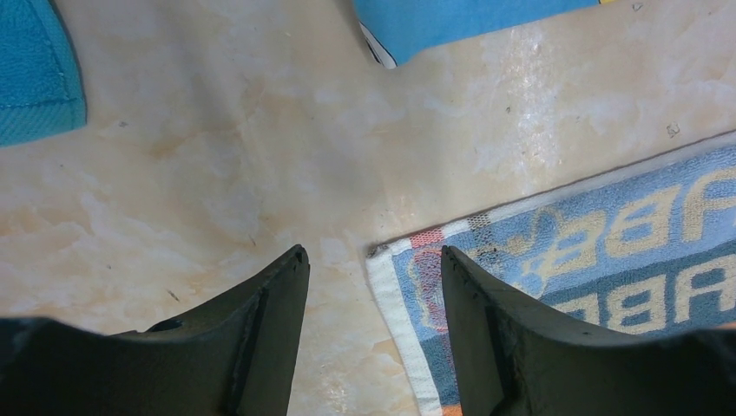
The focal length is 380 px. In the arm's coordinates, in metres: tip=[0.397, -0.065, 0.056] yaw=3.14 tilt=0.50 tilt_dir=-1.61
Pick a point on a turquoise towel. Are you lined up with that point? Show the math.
Turquoise towel: pixel (42, 97)
Spot straight below the gripper: (372, 217)
Error right in the picture ≈ -0.125 m
Error up in the picture ≈ 0.061 m
Picture right, in the arm's axes = (cos(yaw), sin(yaw)) = (cos(3.14), sin(3.14)) = (-1.000, 0.002)
Picture up, in the arm's axes = (-sin(yaw), cos(yaw)) = (-0.002, -1.000)
Move = error right × picture right + error up × picture up = -0.125 × (-1.000, 0.002) + 0.061 × (-0.002, -1.000) = (0.125, -0.061) m
Target = tip + move = (0.397, -0.065) + (0.125, -0.061) = (0.522, -0.126) m
Length of the move = √(0.125² + (-0.061)²) = 0.139 m
Lined up (within 0.02 m)? 0.139 ≥ 0.02, so no
